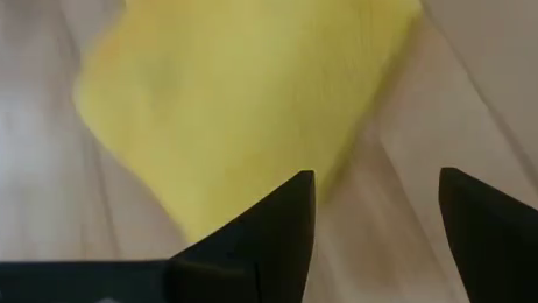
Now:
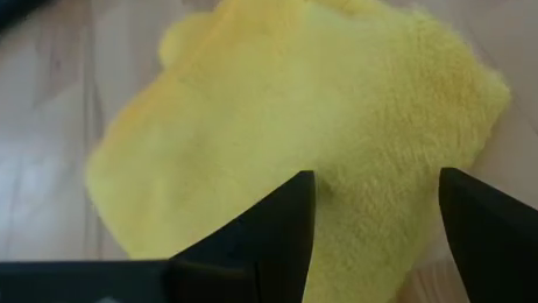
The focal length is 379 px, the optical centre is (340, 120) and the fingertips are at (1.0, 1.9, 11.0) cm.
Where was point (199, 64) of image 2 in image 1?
out of view
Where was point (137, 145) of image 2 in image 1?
[117, 72]
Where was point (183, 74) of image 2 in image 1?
[146, 6]
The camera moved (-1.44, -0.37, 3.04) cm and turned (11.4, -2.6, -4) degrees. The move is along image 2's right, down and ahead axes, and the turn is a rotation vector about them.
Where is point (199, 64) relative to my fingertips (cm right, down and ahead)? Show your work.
In image 1: out of view, so can't triangulate
Depth ≈ 17.3 cm
Right of the camera = (x − centre x) × depth ÷ focal length = (199 − 340) × 17.3 ÷ 379 = -6.4 cm
Down from the camera = (y − centre y) × depth ÷ focal length = (64 − 120) × 17.3 ÷ 379 = -2.6 cm
From the fingertips = (right, down, depth) − fingertips = (-6.4, -2.6, 17.3) − (1.0, 1.9, 11.0) = (-7.4, -4.5, 6.3) cm
Would the fingertips close on that exact spot? no
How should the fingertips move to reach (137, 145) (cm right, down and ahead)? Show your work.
In image 1: (117, 72)
Lens distortion: small
With the camera's turn undone = (117, 72) rotated by (-11.4, 2.6, 4) degrees = (143, 134)
Disparity in y = 134 − 145 = -11 px
Pixels from centre = 134 − 120 = 14 px
Depth = (focal length × move down − pixels from centre × move ahead) ÷ disparity = (379 × (-0.37) − 14 × 3.04) ÷ (-11) = (-140.23 − 42.56) ÷ (-11) = -182.79 ÷ (-11) = 16.6 cm
Right of the camera = (x − centre x) × depth ÷ focal length = (137 − 340) × 16.6 ÷ 379 = -8.9 cm
Down from the camera = (y − centre y) × depth ÷ focal length = (145 − 120) × 16.6 ÷ 379 = 1.1 cm
From the fingertips = (right, down, depth) − fingertips = (-8.9, 1.1, 16.6) − (1.0, 1.9, 11.0) = (-9.9, -0.8, 5.6) cm
Would the fingertips close on that exact spot? no
